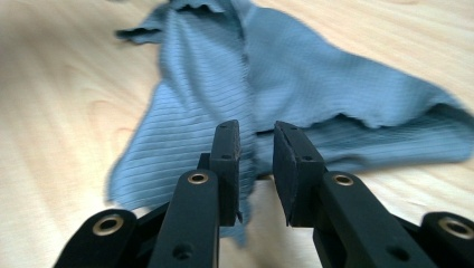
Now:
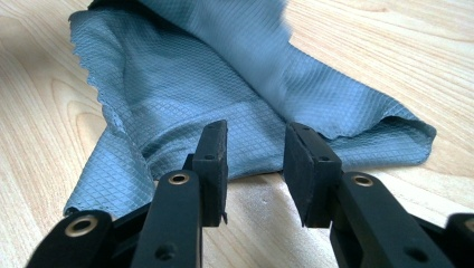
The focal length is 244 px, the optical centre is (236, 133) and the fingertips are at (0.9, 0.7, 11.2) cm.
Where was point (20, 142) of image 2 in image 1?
[33, 129]
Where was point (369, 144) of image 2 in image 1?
[408, 139]
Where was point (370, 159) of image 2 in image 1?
[409, 155]
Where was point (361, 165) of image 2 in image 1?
[398, 163]
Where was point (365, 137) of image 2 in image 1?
[403, 133]
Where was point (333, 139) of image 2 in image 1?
[375, 128]
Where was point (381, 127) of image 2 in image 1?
[422, 121]
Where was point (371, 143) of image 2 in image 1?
[410, 138]
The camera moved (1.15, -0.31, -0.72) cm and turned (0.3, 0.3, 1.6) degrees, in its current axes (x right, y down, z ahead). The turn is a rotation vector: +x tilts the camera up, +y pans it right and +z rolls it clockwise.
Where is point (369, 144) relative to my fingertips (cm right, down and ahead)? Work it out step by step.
Same point in image 1: (408, 139)
Lens distortion: small
Without the rotation = (408, 139) rotated by (-0.3, -0.3, -1.6) degrees = (406, 135)
Disparity in x = 406 - 369 = 37 px
Pixels from centre = 406 - 236 = 170 px
Depth = (focal length · move right - pixels from centre · move ahead) / disparity = (244 · 1.15 - 170 · (-0.72)) / 37 = (280.6 - (-122.4)) / 37 = 403 / 37 = 10.9 cm
Right of the camera = (x - centre x) · depth / focal length = (369 - 236) · 10.9 / 244 = 5.9 cm
Down from the camera = (y - centre y) · depth / focal length = (144 - 133) · 10.9 / 244 = 0.5 cm
Offset = (right, down, depth) - fingertips = (5.9, 0.5, 10.9) - (0.9, 0.7, 11.2) = (5.0, -0.2, -0.3) cm
Would the fingertips close on that exact spot? no
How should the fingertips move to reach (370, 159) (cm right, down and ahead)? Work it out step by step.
Same point in image 1: (409, 155)
Lens distortion: small
Without the rotation = (409, 155) rotated by (-0.3, -0.3, -1.6) degrees = (408, 151)
Disparity in x = 408 - 370 = 38 px
Pixels from centre = 408 - 236 = 172 px
Depth = (focal length · move right - pixels from centre · move ahead) / disparity = (244 · 1.15 - 172 · (-0.72)) / 38 = (280.6 - (-123.84)) / 38 = 404.44 / 38 = 10.6 cm
Right of the camera = (x - centre x) · depth / focal length = (370 - 236) · 10.6 / 244 = 5.8 cm
Down from the camera = (y - centre y) · depth / focal length = (159 - 133) · 10.6 / 244 = 1.1 cm
Offset = (right, down, depth) - fingertips = (5.8, 1.1, 10.6) - (0.9, 0.7, 11.2) = (4.9, 0.4, -0.6) cm
Would the fingertips close on that exact spot? no
